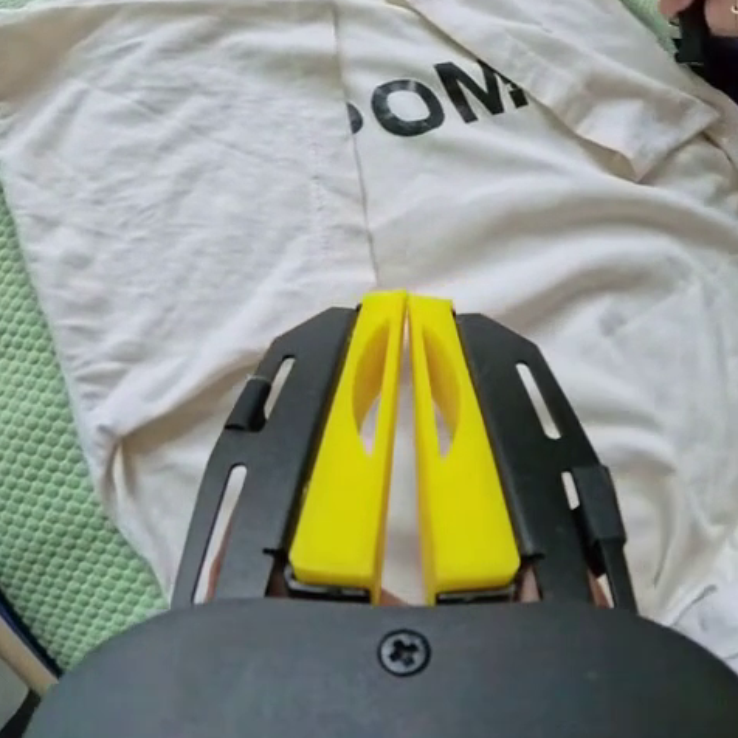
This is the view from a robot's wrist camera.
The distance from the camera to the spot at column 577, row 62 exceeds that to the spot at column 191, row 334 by 48 millimeters.
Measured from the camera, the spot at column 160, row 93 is 217 millimeters away.
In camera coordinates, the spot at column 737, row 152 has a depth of 263 millimeters.
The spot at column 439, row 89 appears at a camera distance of 246 millimeters.
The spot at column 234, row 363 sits 212 millimeters from the camera.
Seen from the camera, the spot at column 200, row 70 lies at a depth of 223 millimeters.
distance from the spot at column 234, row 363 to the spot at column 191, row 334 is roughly 27 millimeters
